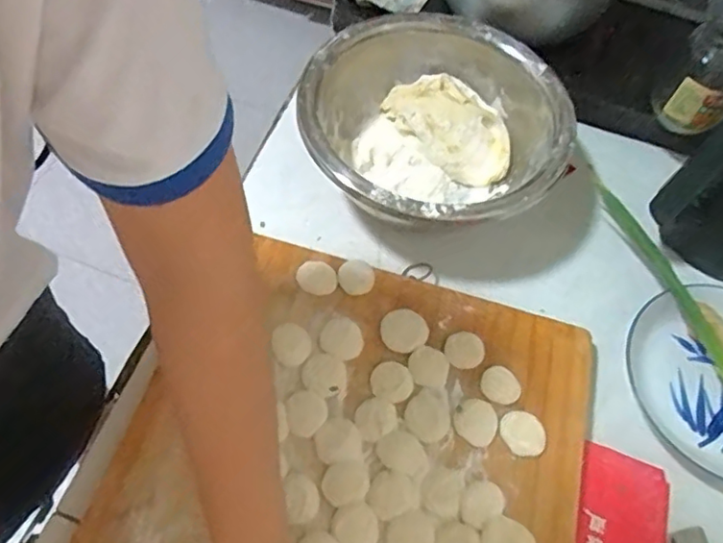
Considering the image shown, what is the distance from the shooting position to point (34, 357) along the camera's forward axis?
0.61 m

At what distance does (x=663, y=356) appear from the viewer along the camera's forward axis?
614 mm

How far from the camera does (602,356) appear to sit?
0.60 metres

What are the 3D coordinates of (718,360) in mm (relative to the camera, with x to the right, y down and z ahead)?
(336, 83, 588)

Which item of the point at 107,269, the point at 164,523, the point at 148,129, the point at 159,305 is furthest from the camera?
the point at 107,269

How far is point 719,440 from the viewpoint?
0.57 m

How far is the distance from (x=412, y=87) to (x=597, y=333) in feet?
1.11

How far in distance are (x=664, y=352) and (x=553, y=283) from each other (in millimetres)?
126

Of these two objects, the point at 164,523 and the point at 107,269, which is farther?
the point at 107,269

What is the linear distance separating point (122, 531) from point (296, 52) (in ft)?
5.06

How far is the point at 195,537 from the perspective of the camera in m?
0.48

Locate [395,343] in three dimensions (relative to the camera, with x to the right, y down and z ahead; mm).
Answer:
(30, 65, 562)

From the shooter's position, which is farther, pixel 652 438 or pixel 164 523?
pixel 652 438

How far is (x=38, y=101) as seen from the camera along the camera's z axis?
0.25 metres

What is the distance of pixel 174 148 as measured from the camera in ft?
0.92

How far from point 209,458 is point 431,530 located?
0.666 feet

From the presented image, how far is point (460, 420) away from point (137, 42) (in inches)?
15.91

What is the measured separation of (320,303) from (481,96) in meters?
0.33

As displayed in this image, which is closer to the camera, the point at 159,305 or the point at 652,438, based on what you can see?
the point at 159,305

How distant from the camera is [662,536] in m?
0.53

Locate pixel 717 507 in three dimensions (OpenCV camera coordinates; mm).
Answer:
(304, 201, 539)

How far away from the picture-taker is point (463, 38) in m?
0.69

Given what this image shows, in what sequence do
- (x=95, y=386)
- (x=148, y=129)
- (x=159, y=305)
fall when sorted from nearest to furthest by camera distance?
(x=148, y=129) < (x=159, y=305) < (x=95, y=386)
